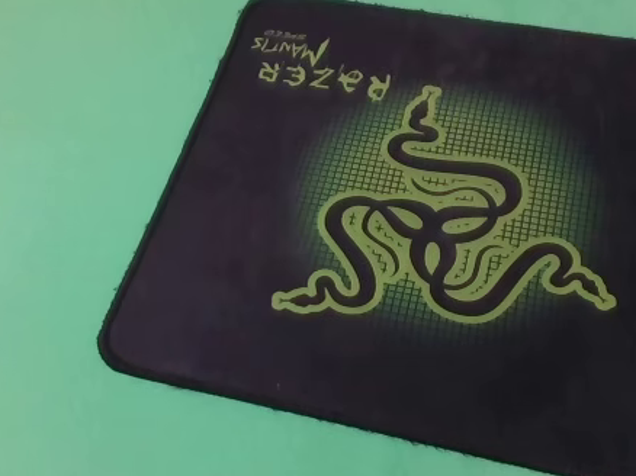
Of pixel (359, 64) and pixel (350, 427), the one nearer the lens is pixel (350, 427).
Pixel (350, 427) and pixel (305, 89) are 7.6 in apart.
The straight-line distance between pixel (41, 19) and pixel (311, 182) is 7.8 in.
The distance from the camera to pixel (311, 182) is 17.3 in.
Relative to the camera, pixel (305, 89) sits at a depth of 18.7 in.
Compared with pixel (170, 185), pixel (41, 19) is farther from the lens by 2.8 in.
